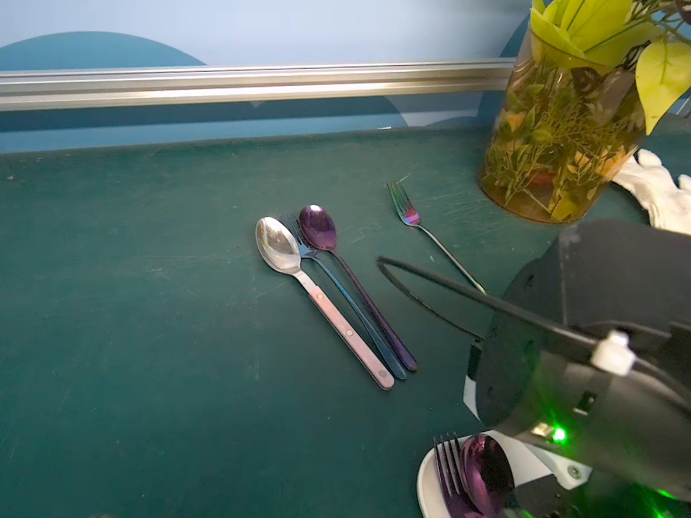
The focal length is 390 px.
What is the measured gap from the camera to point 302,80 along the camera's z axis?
19.56 inches

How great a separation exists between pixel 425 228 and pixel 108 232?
35.1cm

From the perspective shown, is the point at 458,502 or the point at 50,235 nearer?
the point at 458,502

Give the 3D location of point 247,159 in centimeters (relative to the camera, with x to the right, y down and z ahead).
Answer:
(-13.1, -12.0, 51.3)

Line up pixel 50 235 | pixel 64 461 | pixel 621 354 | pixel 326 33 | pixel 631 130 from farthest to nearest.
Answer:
pixel 326 33 > pixel 631 130 > pixel 50 235 > pixel 64 461 > pixel 621 354

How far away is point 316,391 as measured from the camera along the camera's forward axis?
313mm

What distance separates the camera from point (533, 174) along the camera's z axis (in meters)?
0.472

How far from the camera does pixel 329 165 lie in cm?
52.3

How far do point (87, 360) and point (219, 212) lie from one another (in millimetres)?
201

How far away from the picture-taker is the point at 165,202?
1.445 feet

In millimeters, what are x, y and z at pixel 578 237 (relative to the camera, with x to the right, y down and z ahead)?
(73, -6, 133)

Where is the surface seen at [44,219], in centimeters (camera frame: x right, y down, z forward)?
(-32.9, -4.0, 39.8)

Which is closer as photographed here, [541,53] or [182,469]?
[182,469]

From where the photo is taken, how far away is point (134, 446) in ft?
0.867

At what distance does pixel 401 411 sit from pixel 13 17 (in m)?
0.554

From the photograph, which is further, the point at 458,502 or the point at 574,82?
the point at 574,82

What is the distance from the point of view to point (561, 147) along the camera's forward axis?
44.6 centimetres

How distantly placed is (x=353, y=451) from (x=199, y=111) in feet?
1.417

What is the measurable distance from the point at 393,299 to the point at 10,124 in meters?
0.500

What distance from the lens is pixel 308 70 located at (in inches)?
19.73

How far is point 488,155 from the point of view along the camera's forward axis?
0.512 metres

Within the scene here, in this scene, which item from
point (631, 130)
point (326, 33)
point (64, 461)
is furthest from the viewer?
point (326, 33)

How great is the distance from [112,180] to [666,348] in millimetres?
514
